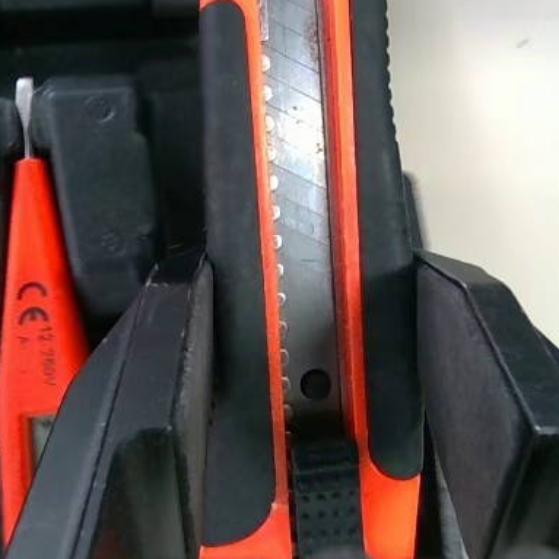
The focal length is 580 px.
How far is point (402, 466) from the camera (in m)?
0.10
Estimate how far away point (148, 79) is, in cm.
13.7
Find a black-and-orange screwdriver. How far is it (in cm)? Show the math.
Pixel: (43, 343)
Endpoints: (3, 310), (77, 314)
Size in the image = sqrt((77 - 3)^2 + (314 - 310)^2) = 74 px
True size: about 1.4 cm
Depth = focal length * true size / size in the image = 580 * 1.4 / 74 = 11.0 cm
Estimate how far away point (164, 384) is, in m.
0.07
